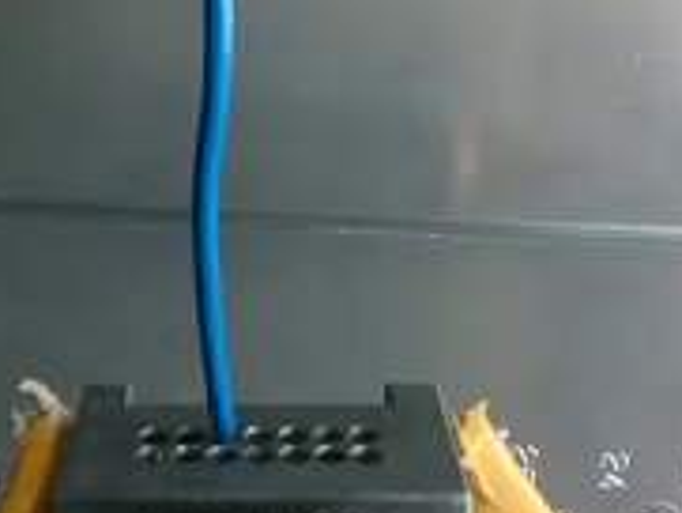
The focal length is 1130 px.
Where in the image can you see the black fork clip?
(265, 480)

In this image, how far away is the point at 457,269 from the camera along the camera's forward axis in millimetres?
254

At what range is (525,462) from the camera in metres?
0.264

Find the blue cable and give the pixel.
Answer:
(212, 133)

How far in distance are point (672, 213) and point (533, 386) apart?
4.8cm

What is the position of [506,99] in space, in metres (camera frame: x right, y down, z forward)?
(0.035, -0.033, 0.244)

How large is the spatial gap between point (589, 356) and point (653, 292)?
20 millimetres

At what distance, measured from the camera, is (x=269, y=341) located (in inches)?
10.30

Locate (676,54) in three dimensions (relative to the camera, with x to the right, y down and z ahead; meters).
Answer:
(0.067, -0.041, 0.239)

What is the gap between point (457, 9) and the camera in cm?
24.0

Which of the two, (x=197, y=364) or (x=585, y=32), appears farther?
(x=197, y=364)

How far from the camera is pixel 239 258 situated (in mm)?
257

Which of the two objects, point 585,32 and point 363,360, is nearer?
point 585,32

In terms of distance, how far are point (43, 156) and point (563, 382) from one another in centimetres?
12.8

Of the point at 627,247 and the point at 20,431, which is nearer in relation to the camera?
the point at 627,247

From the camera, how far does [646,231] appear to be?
0.818 ft

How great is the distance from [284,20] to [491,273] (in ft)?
0.233

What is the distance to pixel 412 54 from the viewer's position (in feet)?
0.796

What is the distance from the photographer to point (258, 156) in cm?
25.1
